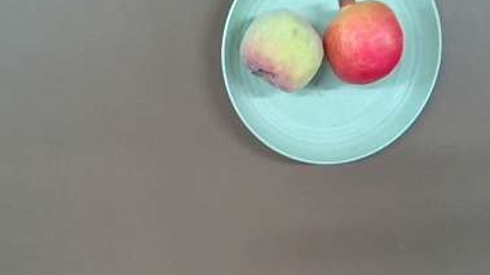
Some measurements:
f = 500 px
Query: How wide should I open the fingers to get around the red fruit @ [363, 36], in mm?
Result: 76 mm.
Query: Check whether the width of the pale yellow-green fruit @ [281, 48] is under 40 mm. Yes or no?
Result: No.
